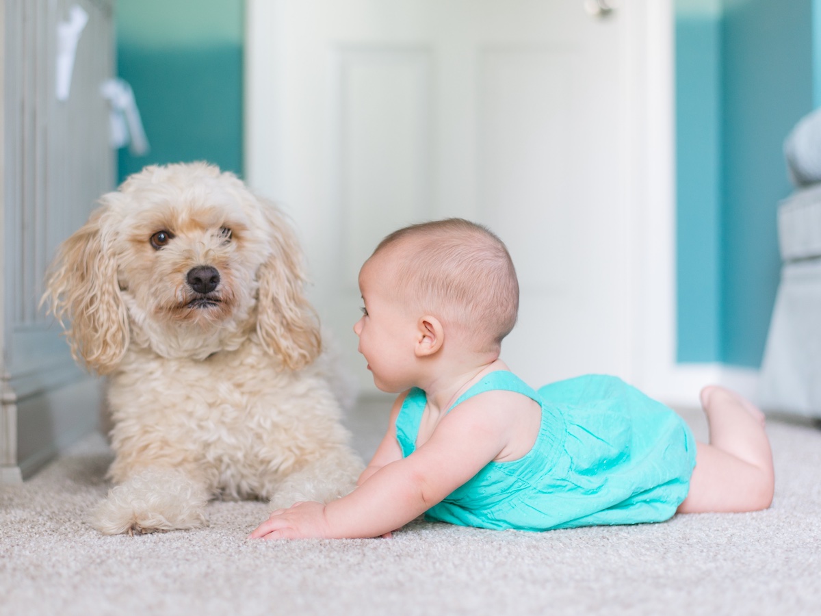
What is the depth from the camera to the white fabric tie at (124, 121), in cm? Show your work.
Opposite edges: (113, 77), (137, 155)
Real size across the line of sight ≈ 32.8 cm
Size in the image = √((137 - 113)² + (155 - 77)²) = 82 px
Focal length ≈ 770 px
Distance from the camera = focal length · real size / size in the image = 770 · 32.8 / 82 = 308.0 cm
